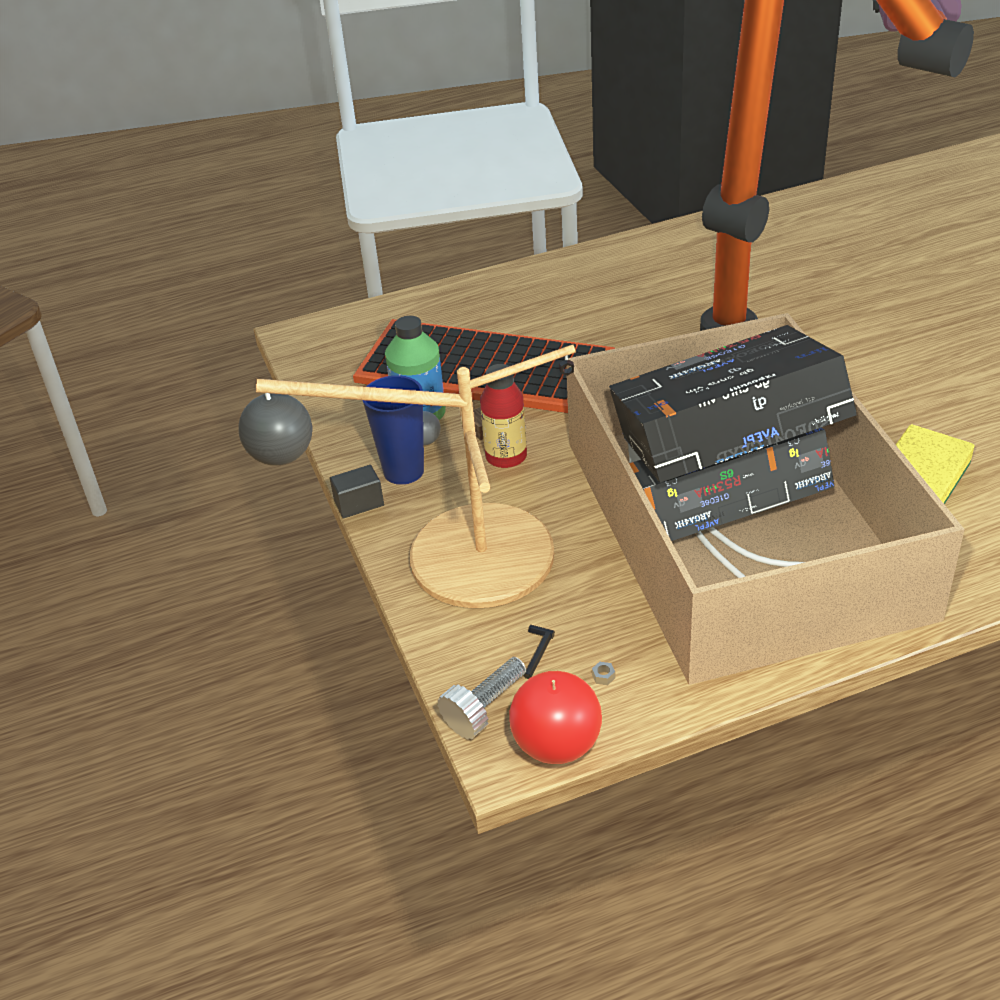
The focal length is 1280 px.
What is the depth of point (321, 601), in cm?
224.7
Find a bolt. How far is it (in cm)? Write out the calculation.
Location: (472, 704)
Endpoints: (448, 724), (521, 661)
Apparent span = sqrt((521 - 448)^2 + (724 - 661)^2) = 96 px
Real span ≈ 8.9 cm
Depth = focal length * real span / apparent span = 1280 * 8.9 / 96 = 118.7 cm
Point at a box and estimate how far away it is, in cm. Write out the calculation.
Location: (732, 401)
Endpoints: (624, 437), (844, 362)
Apparent span = sqrt((844 - 624)^2 + (437 - 362)^2) = 232 px
Real span ≈ 23.0 cm
Depth = focal length * real span / apparent span = 1280 * 23.0 / 232 = 126.9 cm
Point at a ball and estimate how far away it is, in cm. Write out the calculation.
Location: (275, 429)
Endpoints: (249, 403), (301, 454)
Apparent span = sqrt((301 - 249)^2 + (454 - 403)^2) = 73 px
Real span ≈ 6.6 cm
Depth = focal length * real span / apparent span = 1280 * 6.6 / 73 = 115.7 cm
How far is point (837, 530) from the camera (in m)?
1.337
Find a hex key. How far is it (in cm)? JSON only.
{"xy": [539, 649], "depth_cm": 123.2}
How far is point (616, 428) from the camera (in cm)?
147.4
